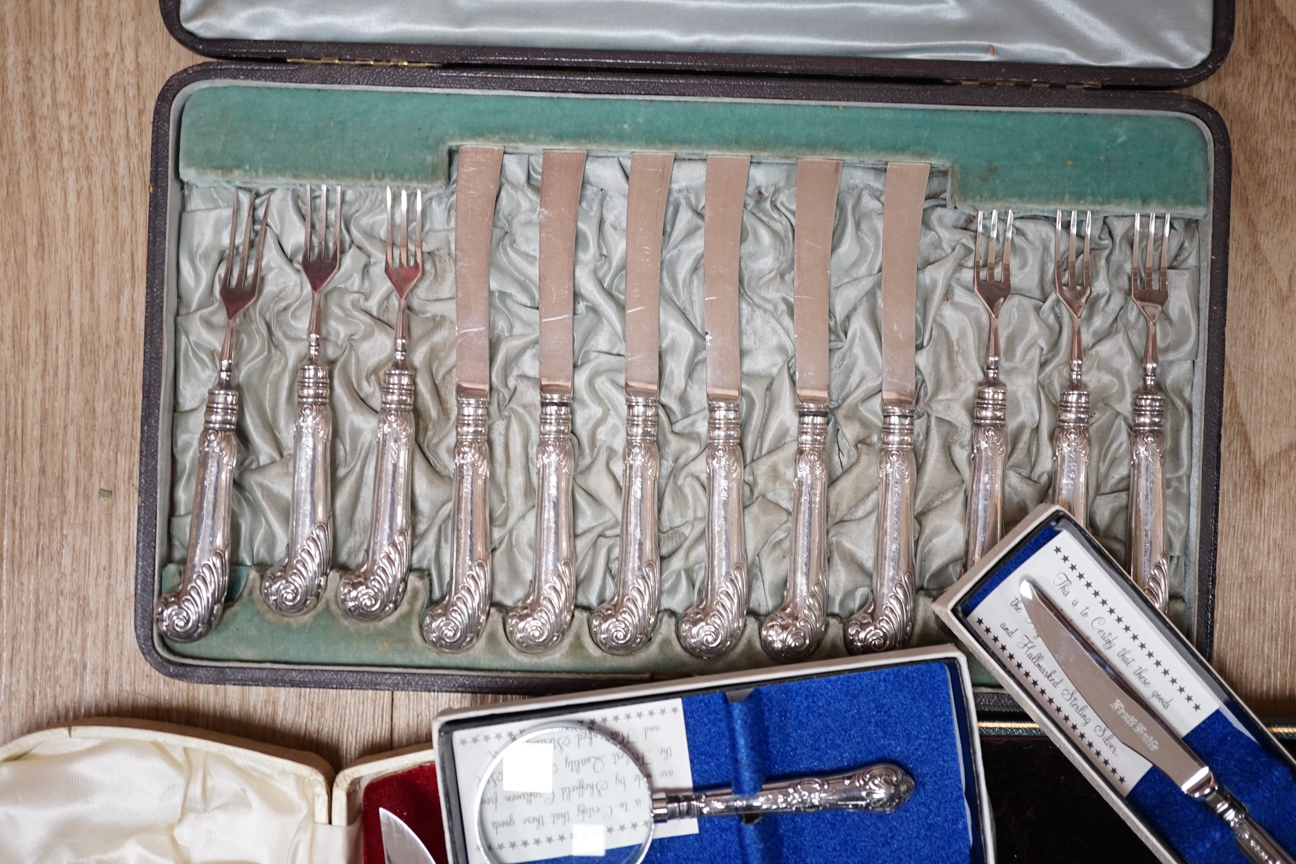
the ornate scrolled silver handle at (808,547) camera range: 0.490 m
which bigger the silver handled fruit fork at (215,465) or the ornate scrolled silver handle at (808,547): the silver handled fruit fork
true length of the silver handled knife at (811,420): 0.204 m
